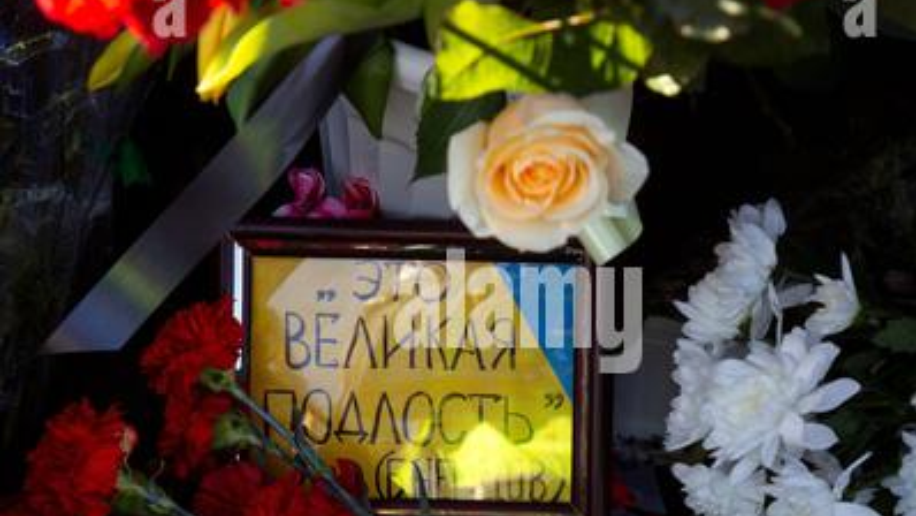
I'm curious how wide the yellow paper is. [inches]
6.5 inches wide.
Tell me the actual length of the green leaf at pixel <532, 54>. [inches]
Around 3.3 inches, longest side.
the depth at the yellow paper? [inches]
42.3 inches, roughly.
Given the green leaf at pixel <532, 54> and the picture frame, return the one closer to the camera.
The green leaf is closest.
